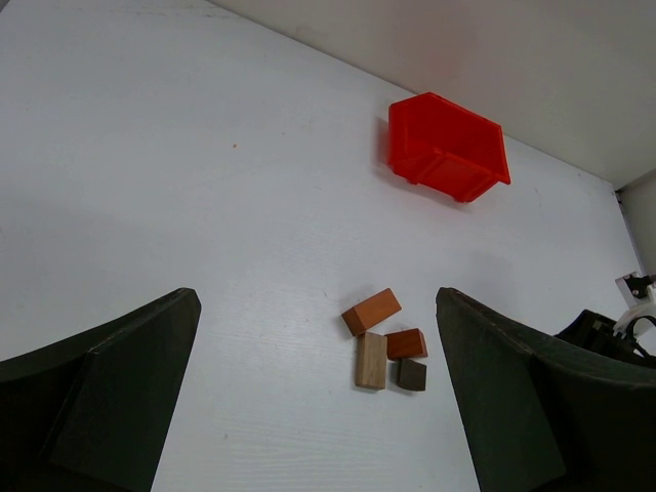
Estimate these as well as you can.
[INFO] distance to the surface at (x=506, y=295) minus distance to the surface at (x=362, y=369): 163 mm
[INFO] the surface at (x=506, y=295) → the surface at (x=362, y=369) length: 288 mm
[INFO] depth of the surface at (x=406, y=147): 572 mm
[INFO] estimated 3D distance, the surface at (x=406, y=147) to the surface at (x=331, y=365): 323 mm
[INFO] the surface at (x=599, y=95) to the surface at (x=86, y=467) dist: 869 mm
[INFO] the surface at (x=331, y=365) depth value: 435 mm
